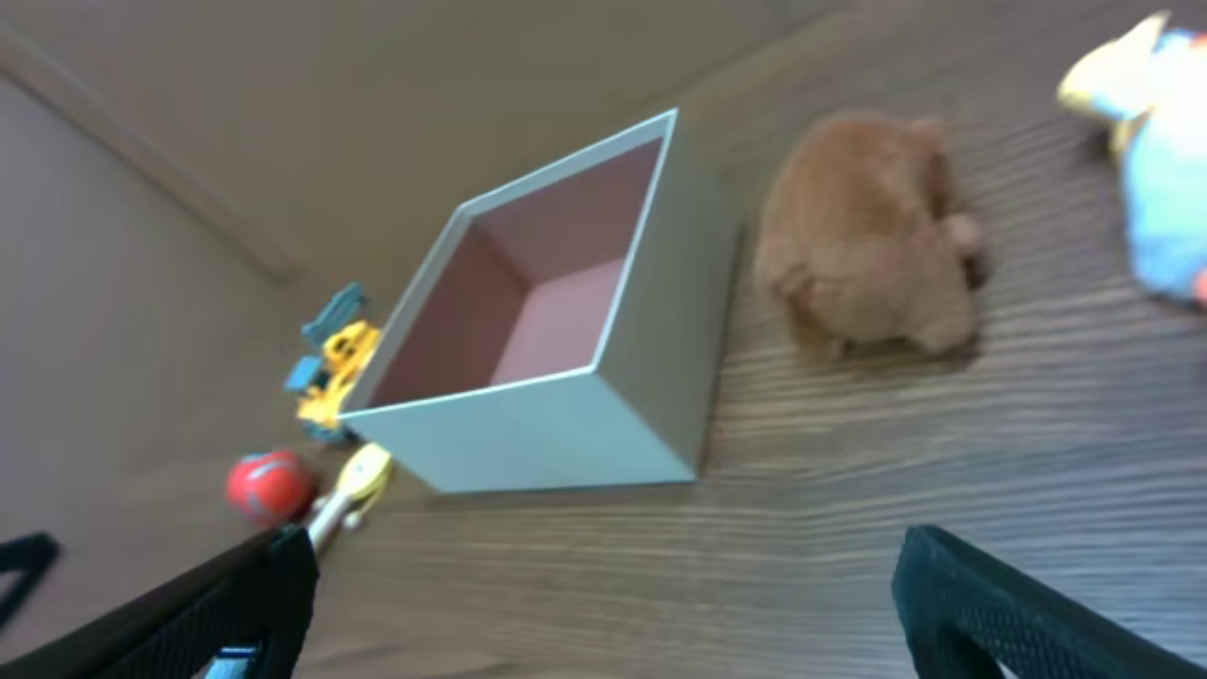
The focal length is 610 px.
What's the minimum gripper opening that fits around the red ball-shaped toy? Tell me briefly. I'd put it at 5.9 cm.
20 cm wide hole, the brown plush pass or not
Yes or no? Yes.
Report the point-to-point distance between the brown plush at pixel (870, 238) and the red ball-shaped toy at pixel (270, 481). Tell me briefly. Around 44.8 cm, point to point.
